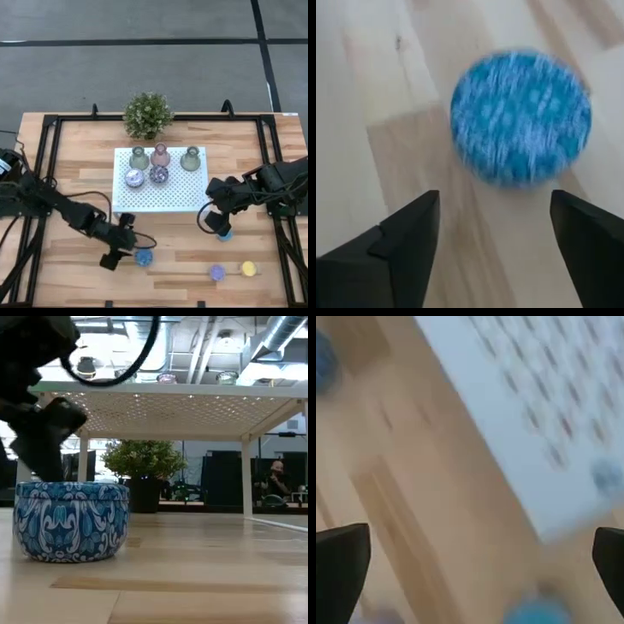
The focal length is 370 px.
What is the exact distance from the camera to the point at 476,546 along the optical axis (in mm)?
293

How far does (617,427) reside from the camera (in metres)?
0.124

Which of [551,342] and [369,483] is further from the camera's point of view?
[369,483]

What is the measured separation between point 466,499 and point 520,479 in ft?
0.554

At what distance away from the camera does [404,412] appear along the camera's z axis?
1.037 ft

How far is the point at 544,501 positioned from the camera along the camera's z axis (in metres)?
0.129

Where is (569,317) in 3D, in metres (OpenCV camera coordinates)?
(0.034, -0.053, 0.130)

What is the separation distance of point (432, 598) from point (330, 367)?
22.0cm

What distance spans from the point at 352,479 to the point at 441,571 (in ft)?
0.377

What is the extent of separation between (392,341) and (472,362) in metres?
0.212

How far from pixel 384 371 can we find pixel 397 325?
4.2cm

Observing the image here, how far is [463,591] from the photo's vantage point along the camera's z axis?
0.294 metres

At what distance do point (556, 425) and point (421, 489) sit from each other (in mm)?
195

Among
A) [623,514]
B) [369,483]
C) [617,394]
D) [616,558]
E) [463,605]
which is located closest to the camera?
[616,558]

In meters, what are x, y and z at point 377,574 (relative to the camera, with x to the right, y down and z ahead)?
(-0.082, 0.092, 0.315)

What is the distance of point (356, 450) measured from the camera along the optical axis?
32.7cm

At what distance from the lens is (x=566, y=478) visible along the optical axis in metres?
0.127

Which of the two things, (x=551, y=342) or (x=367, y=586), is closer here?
(x=551, y=342)

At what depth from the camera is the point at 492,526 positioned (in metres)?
0.291

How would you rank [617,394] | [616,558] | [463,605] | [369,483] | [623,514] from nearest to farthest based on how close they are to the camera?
[616,558] → [617,394] → [623,514] → [463,605] → [369,483]

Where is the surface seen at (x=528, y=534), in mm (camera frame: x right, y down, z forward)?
(45, 50, 284)

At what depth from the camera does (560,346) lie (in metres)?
0.130

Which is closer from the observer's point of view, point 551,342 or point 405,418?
point 551,342
